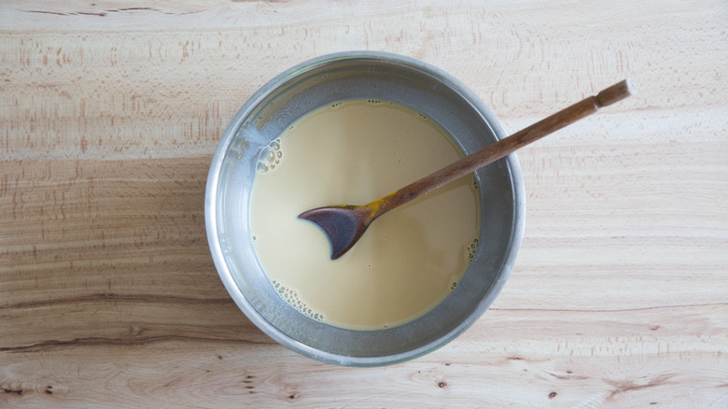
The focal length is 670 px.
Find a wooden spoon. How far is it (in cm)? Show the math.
Position in the image: (360, 217)
Endpoints: (324, 231), (629, 85)
Size in pixels = √((629 - 324)² + (231 - 85)²) = 338 px
Actual size ≈ 25.5 cm
Distance = focal length · actual size / size in pixels = 670 · 25.5 / 338 = 50.5 cm
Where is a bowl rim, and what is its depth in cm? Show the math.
Position in the image: (216, 190)
Endpoints: (204, 204), (524, 213)
Size in pixels = √((524 - 204)² + (213 - 204)²) = 320 px
Actual size ≈ 23.1 cm
Distance = focal length · actual size / size in pixels = 670 · 23.1 / 320 = 48.4 cm
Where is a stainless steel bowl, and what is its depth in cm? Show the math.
Position in the image: (330, 91)
Endpoints: (227, 130), (504, 281)
Size in pixels = √((504 - 227)² + (281 - 130)²) = 315 px
Actual size ≈ 24.4 cm
Distance = focal length · actual size / size in pixels = 670 · 24.4 / 315 = 51.9 cm
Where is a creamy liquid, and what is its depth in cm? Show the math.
Position in the image: (362, 176)
Endpoints: (308, 115), (416, 317)
Size in pixels = √((416 - 308)² + (317 - 115)²) = 229 px
Actual size ≈ 18.7 cm
Distance = focal length · actual size / size in pixels = 670 · 18.7 / 229 = 54.7 cm
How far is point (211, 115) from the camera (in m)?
0.575
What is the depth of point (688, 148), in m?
0.583
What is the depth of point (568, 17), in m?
0.586
